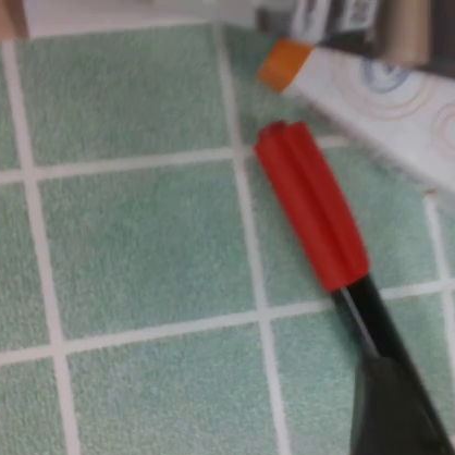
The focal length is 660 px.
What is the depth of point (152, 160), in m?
0.14
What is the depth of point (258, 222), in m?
0.15
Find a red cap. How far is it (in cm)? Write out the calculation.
Pixel: (308, 191)
Endpoints: (273, 123), (353, 282)
Size in pixels = sqrt((353 - 273)^2 + (282 - 123)^2) = 178 px
Actual size ≈ 3.9 cm
Depth = focal length * actual size / size in pixels = 660 * 3.9 / 178 = 14.5 cm
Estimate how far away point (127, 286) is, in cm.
14.0
